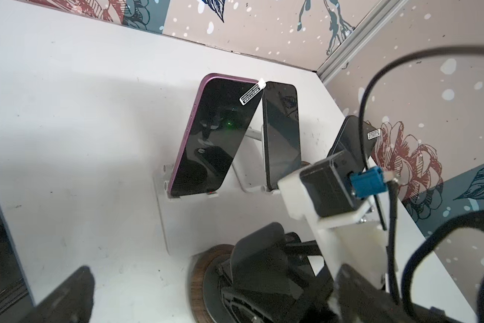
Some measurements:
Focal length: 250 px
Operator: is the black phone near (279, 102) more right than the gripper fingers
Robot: yes
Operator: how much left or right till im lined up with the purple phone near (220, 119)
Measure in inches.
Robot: 0.4 to the right
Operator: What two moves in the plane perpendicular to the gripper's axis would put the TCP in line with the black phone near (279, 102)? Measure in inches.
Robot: 4.0 to the right, 1.6 down
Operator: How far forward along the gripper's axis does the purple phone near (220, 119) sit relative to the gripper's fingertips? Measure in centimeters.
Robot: 16.9
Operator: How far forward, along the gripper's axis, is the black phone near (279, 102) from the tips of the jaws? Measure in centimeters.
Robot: 28.6
